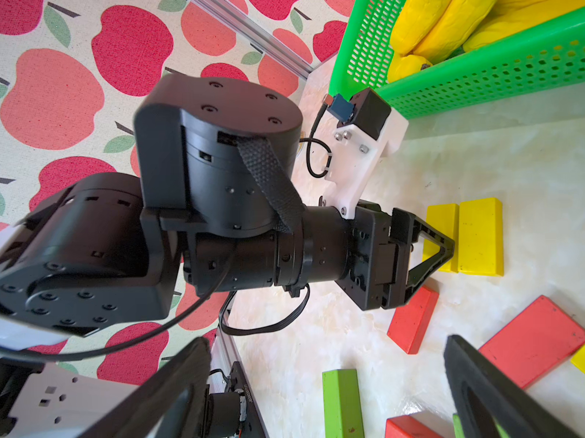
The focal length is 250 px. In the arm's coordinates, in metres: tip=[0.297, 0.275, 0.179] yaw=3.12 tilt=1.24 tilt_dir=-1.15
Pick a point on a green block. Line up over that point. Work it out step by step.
Green block: pixel (340, 385)
Going straight down, the gripper lands at: (503, 365)
Offset right in the image ≈ -0.157 m
Offset up in the image ≈ -0.016 m
Image right, in the arm's axes = (cos(yaw), sin(yaw)) = (cos(3.12), sin(3.12)) = (-1.000, 0.022)
Image up, in the arm's axes = (-sin(yaw), cos(yaw)) = (-0.022, -1.000)
Move = offset right * image right + offset up * image up = -0.157 * (-1.000, 0.022) + (-0.016) * (-0.022, -1.000) = (0.157, 0.013) m
Target = tip + move = (0.297, 0.275) + (0.157, 0.013) = (0.454, 0.288) m
Distance to move = sqrt(0.157^2 + 0.013^2) = 0.158 m
Already lined up (within 0.02 m)? 0.158 >= 0.02, so no
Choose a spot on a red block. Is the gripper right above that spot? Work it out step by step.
Red block: pixel (543, 336)
Going straight down, the gripper lands at: (503, 365)
Offset right in the image ≈ 0.034 m
Offset up in the image ≈ 0.014 m
Image right, in the arm's axes = (cos(yaw), sin(yaw)) = (cos(3.12), sin(3.12)) = (-1.000, 0.022)
Image up, in the arm's axes = (-sin(yaw), cos(yaw)) = (-0.022, -1.000)
Move = offset right * image right + offset up * image up = 0.034 * (-1.000, 0.022) + 0.014 * (-0.022, -1.000) = (-0.034, -0.013) m
Target = tip + move = (0.297, 0.275) + (-0.034, -0.013) = (0.263, 0.262) m
Distance to move = sqrt((-0.034)^2 + (-0.013)^2) = 0.036 m
Lined up (within 0.02 m)? 0.036 >= 0.02, so no
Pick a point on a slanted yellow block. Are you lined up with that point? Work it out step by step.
Slanted yellow block: pixel (443, 215)
Going straight down, the gripper lands at: (503, 365)
Offset right in the image ≈ -0.004 m
Offset up in the image ≈ 0.116 m
Image right, in the arm's axes = (cos(yaw), sin(yaw)) = (cos(3.12), sin(3.12)) = (-1.000, 0.022)
Image up, in the arm's axes = (-sin(yaw), cos(yaw)) = (-0.022, -1.000)
Move = offset right * image right + offset up * image up = -0.004 * (-1.000, 0.022) + 0.116 * (-0.022, -1.000) = (0.001, -0.116) m
Target = tip + move = (0.297, 0.275) + (0.001, -0.116) = (0.298, 0.159) m
Distance to move = sqrt(0.001^2 + (-0.116)^2) = 0.116 m
Lined up (within 0.02 m)? 0.116 >= 0.02, so no
